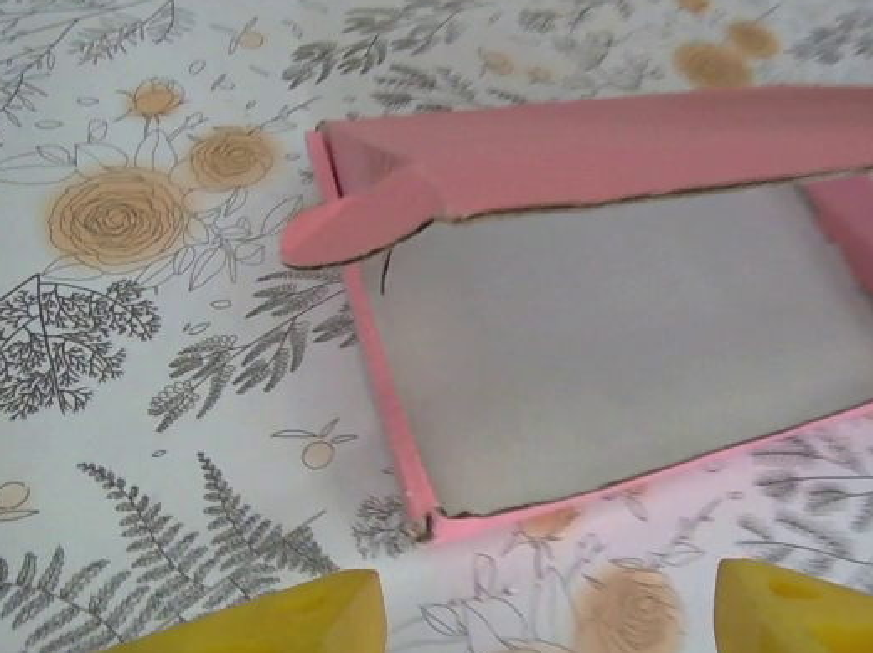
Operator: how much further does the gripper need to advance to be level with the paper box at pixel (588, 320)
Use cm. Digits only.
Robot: 13.7
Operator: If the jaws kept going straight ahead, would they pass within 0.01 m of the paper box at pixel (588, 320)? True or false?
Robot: false
